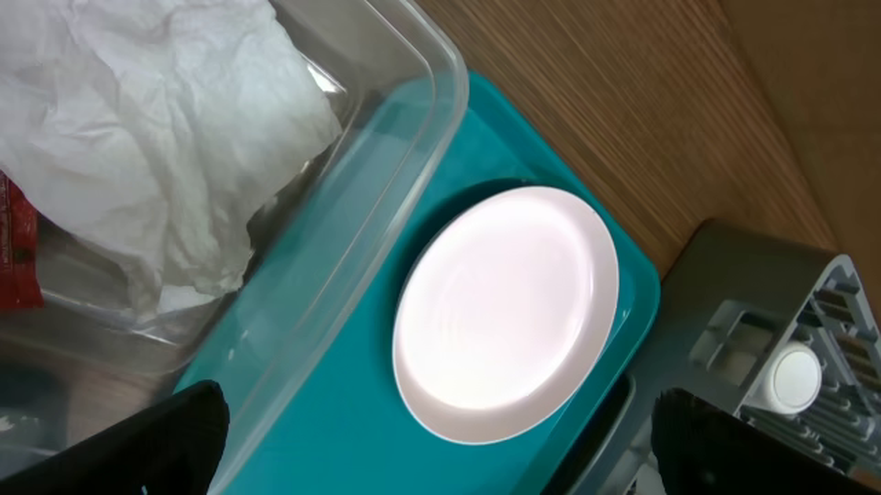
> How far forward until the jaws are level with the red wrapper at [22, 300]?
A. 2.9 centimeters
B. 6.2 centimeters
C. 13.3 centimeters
B
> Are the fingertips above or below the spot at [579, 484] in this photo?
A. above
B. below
A
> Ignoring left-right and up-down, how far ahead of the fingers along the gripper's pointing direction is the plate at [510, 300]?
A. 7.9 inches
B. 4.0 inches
A
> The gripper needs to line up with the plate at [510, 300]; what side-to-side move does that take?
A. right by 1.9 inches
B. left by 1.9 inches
A
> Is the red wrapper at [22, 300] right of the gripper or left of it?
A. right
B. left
B
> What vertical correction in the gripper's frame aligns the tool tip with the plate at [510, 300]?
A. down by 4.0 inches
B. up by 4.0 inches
A
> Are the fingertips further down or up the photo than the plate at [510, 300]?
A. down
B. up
A
